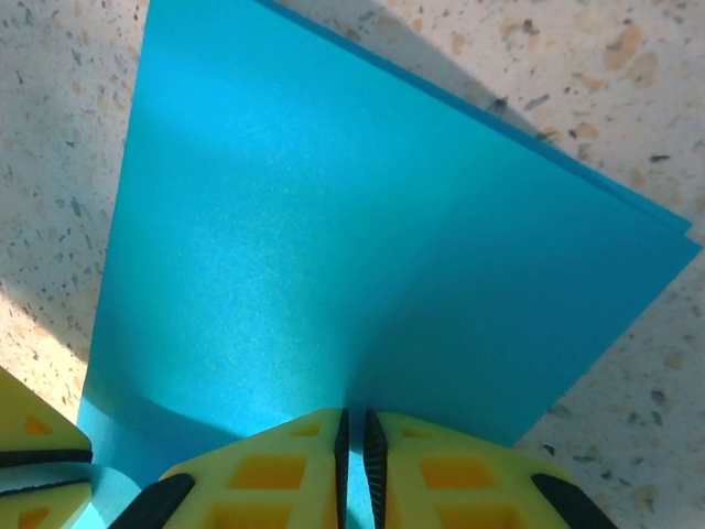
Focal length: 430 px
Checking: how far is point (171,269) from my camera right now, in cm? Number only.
10.1
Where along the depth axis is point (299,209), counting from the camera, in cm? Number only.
8.2
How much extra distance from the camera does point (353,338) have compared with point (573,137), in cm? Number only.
2.3
